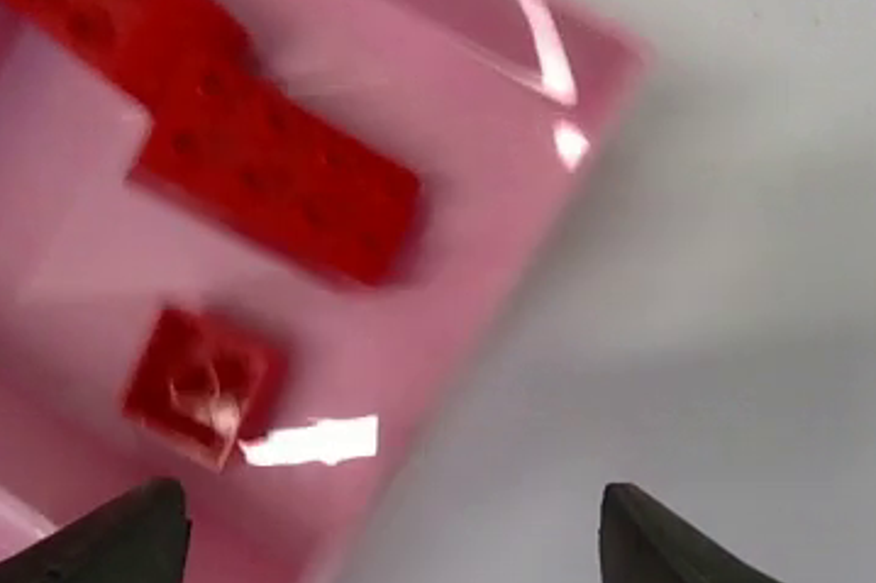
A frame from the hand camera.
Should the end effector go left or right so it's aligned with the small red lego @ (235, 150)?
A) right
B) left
B
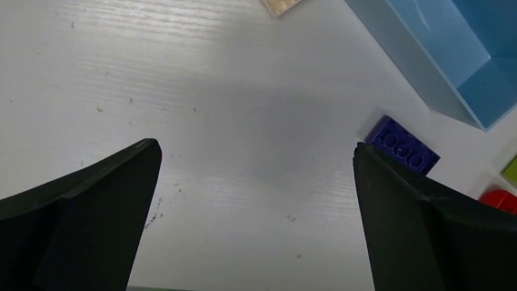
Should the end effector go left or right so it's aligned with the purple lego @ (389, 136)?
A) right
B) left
A
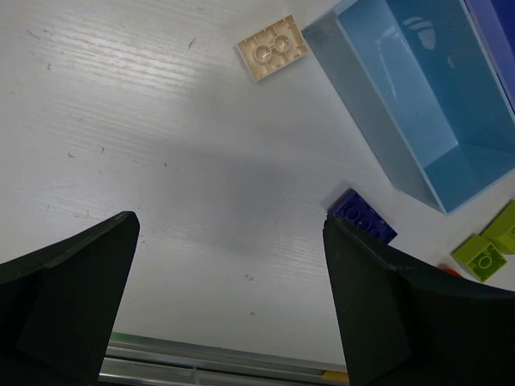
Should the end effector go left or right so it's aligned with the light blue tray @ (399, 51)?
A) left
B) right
B
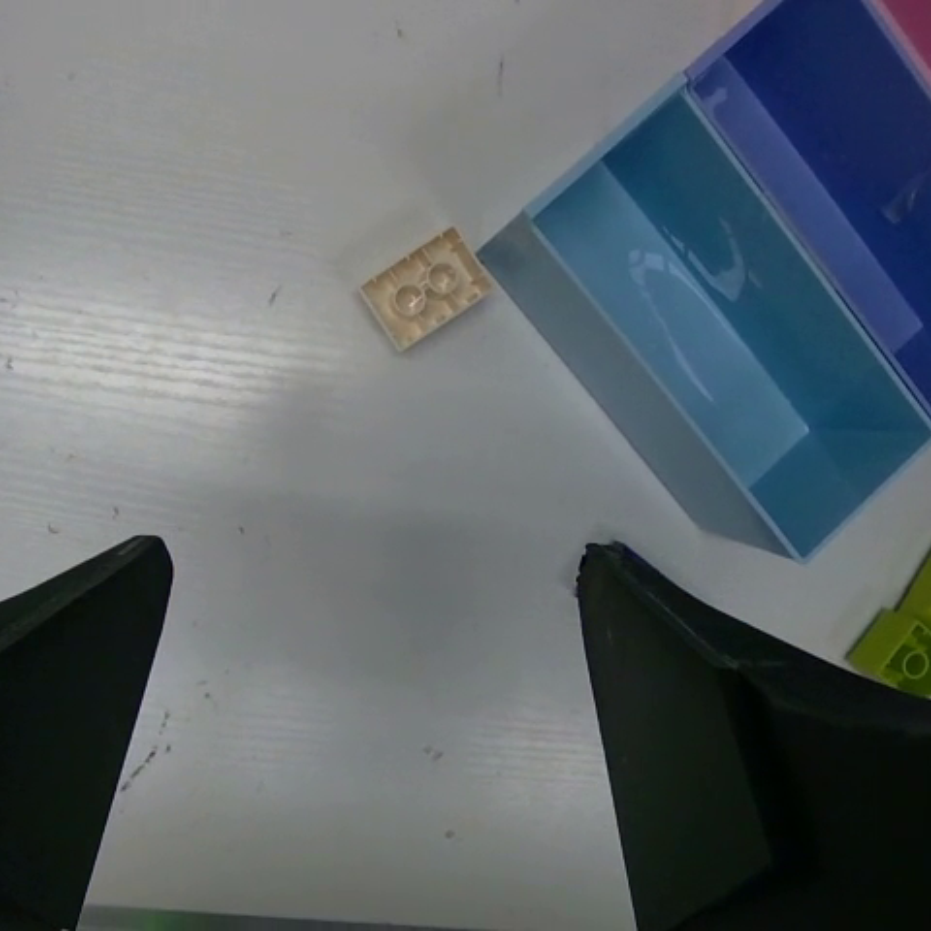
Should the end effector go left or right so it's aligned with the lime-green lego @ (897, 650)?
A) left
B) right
B
